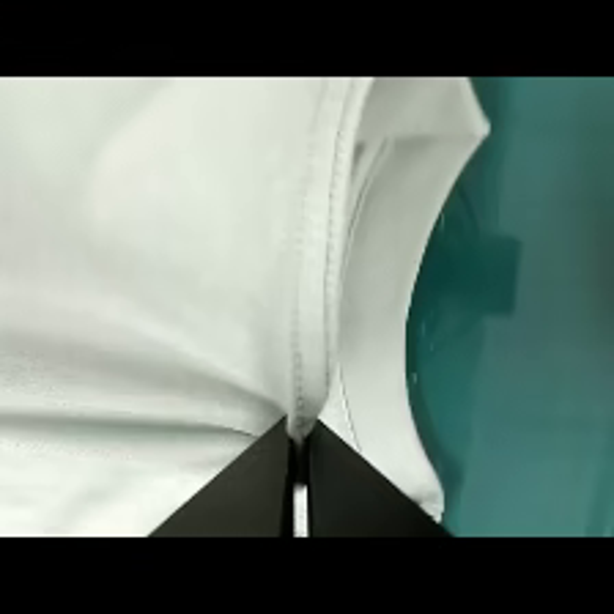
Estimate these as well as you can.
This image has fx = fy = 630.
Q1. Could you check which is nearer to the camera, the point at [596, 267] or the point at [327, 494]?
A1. Between the point at [596, 267] and the point at [327, 494], the one more in the foreground is the point at [327, 494].

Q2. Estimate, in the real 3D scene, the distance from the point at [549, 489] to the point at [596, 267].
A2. Measured in 3D, the distance from the point at [549, 489] to the point at [596, 267] is 0.097 metres.

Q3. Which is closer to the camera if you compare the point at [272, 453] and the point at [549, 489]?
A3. Looking at the point at [272, 453] and the point at [549, 489], the camera sits closer to the point at [272, 453].

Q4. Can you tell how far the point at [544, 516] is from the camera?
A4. The point at [544, 516] sits 0.271 metres from the camera.

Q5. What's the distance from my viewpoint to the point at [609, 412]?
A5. Measured from the camera, the point at [609, 412] is 0.248 metres away.

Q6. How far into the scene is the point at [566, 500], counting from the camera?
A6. The distance between the lens and the point at [566, 500] is 0.267 metres.

